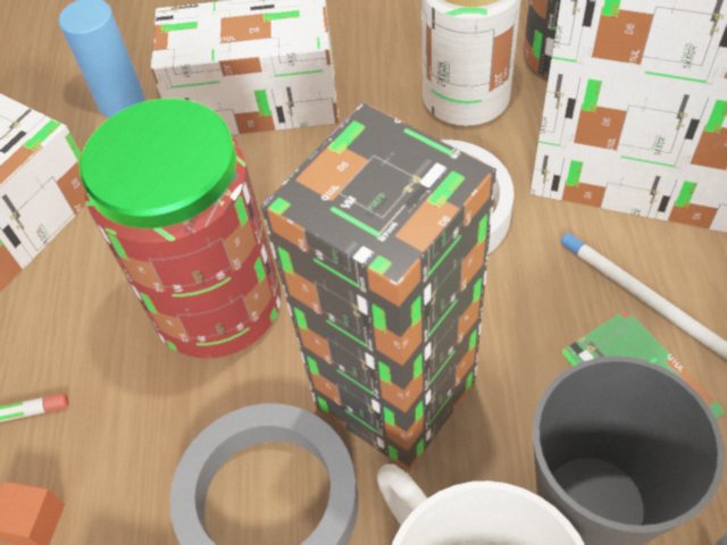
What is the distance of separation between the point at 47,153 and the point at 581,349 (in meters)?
0.374

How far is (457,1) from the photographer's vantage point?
53.8 cm

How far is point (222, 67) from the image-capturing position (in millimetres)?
587

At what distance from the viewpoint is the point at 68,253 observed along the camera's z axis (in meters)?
0.593

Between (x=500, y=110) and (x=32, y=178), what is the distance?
0.337 meters

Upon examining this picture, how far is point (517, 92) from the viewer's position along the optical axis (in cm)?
65.0

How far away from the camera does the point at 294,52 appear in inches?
22.93

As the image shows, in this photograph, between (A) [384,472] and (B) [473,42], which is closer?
(A) [384,472]

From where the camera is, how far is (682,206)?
55.6cm

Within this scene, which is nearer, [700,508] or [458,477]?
[700,508]

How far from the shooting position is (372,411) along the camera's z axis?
44.9 centimetres

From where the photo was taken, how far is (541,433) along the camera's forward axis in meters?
0.407

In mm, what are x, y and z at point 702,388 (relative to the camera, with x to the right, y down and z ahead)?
(205, 70, 503)

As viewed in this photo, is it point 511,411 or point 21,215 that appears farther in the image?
point 21,215

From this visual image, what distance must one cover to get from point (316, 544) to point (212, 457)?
82 mm

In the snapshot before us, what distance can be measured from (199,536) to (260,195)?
255 mm

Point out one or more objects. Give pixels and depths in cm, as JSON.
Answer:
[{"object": "cylinder", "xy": [101, 56], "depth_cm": 61.1}, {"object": "cube", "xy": [27, 514], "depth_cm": 46.1}, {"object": "mug", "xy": [471, 514], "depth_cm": 42.2}, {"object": "box", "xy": [249, 61], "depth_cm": 58.5}]

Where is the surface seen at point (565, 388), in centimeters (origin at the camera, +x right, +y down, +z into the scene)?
(10.0, 5.8, 41.3)
